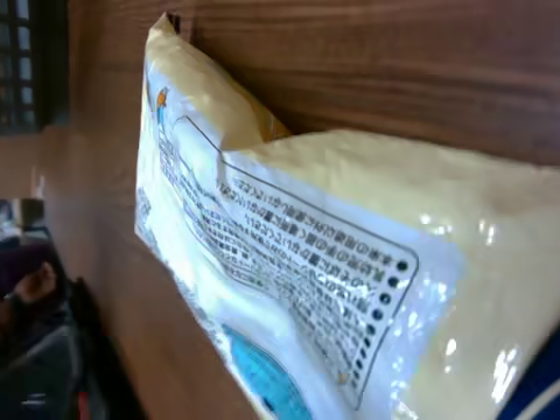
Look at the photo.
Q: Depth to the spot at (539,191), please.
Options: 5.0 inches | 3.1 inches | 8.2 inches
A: 3.1 inches
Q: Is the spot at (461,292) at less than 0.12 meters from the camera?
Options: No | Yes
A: Yes
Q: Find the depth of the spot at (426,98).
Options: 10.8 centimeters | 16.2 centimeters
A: 10.8 centimeters
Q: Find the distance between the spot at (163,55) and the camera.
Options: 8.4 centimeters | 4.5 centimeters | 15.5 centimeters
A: 15.5 centimeters
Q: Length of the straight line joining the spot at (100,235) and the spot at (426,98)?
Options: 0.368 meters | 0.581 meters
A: 0.368 meters
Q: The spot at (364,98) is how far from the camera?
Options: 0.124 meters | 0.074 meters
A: 0.124 meters
